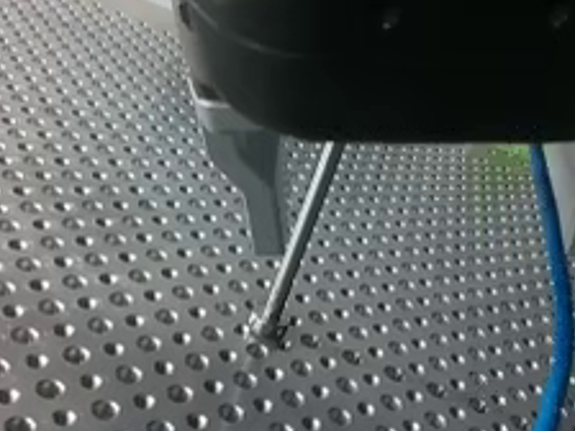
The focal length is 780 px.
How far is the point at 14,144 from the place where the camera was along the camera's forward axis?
1.355 feet

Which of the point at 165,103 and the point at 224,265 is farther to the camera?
the point at 165,103

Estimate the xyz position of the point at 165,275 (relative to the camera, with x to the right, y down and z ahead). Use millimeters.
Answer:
(-55, 27, 361)

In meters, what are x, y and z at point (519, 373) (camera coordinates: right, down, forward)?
(0.114, 0.078, 0.375)

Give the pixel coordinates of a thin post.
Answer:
(299,232)

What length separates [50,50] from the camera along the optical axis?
0.54m

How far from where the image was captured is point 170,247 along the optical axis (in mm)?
375

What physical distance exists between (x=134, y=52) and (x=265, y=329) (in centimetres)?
31.7

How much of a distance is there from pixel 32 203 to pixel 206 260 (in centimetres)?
8.3

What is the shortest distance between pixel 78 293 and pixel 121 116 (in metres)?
0.19

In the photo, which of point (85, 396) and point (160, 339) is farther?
point (160, 339)

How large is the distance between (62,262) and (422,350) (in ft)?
0.54

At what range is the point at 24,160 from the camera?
0.40 metres

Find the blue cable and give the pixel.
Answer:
(563, 304)

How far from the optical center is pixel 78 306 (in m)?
0.32

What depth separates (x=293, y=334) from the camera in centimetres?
34.5

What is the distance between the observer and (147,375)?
0.971 feet

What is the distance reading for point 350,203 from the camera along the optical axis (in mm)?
477

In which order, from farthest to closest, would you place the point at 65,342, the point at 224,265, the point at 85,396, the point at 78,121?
1. the point at 78,121
2. the point at 224,265
3. the point at 65,342
4. the point at 85,396
